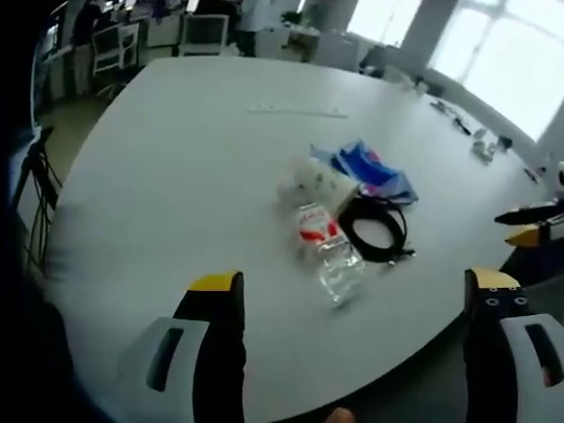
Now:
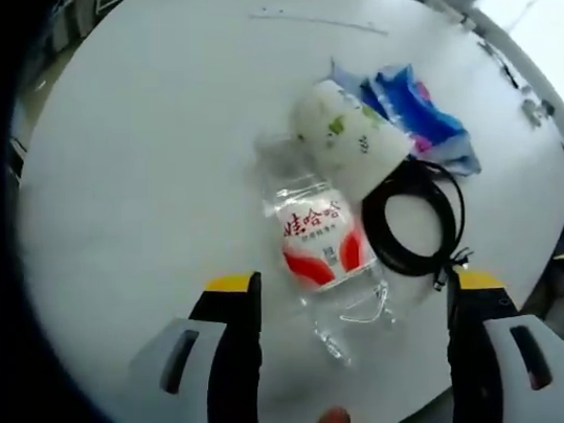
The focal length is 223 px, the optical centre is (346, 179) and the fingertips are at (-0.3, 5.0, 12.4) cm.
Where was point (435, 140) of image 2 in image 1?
[379, 184]
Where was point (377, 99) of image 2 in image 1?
[341, 166]
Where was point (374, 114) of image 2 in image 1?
[337, 171]
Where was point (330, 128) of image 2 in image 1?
[316, 179]
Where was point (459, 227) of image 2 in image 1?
[404, 233]
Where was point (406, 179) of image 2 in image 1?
[364, 210]
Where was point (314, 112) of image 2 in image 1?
[306, 172]
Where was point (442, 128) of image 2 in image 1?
[384, 176]
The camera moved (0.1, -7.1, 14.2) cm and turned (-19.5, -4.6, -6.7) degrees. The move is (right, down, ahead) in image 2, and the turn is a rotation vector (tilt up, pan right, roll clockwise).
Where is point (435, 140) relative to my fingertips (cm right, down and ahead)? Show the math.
Same point in image 1: (379, 184)
Lens distortion: too large to triangulate
Estimated depth ≈ 23.0 cm
Right of the camera ≈ 9.9 cm
Down from the camera ≈ -4.3 cm
Offset = (right, down, depth) - fingertips = (9.9, -4.3, 23.0) - (-0.3, 5.0, 12.4) = (10.2, -9.3, 10.6) cm
Would the fingertips close on that exact spot? no
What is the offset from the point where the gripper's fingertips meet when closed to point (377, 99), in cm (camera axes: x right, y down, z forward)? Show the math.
Same point in image 1: (341, 166)
Lens distortion: too large to triangulate
Estimated depth ≈ 24.5 cm
Right of the camera ≈ 3.6 cm
Down from the camera ≈ -9.2 cm
Offset = (right, down, depth) - fingertips = (3.6, -9.2, 24.5) - (-0.3, 5.0, 12.4) = (3.9, -14.2, 12.1) cm
Would the fingertips close on that exact spot? no
